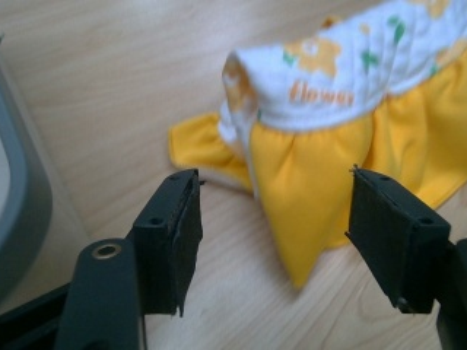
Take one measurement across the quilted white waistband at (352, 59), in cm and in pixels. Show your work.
Real size ≈ 4.9 cm
Endpoints: (340, 22), (369, 111)
Apparent size = √((369 - 340)² + (111 - 22)²) = 94 px
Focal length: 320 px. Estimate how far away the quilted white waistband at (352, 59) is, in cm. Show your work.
Depth = focal length · real size / apparent size = 320 · 4.9 / 94 = 16.7 cm
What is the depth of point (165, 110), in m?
0.226
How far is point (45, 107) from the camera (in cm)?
22.4
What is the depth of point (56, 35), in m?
0.270
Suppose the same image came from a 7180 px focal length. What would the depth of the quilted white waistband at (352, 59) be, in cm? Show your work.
Depth = focal length · real size / apparent size = 7180 · 4.9 / 94 = 374.3 cm
